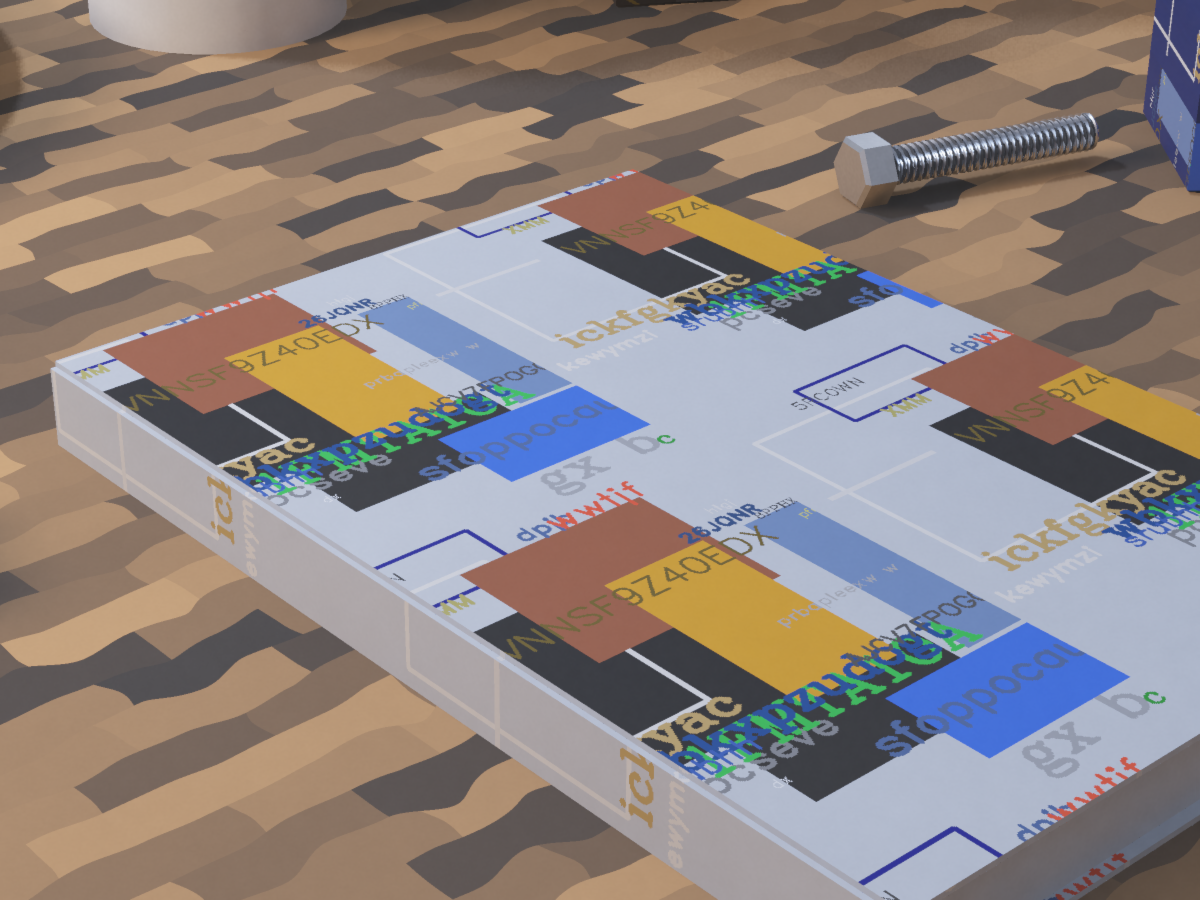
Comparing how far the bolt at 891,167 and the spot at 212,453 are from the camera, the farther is the bolt at 891,167.
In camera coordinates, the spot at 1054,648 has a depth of 332 mm.
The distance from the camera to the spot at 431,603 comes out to 340 mm.
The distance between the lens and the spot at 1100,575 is 348 mm.
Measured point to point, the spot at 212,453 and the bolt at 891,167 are 172 mm apart.
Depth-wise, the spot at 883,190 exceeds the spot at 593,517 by 134 mm.
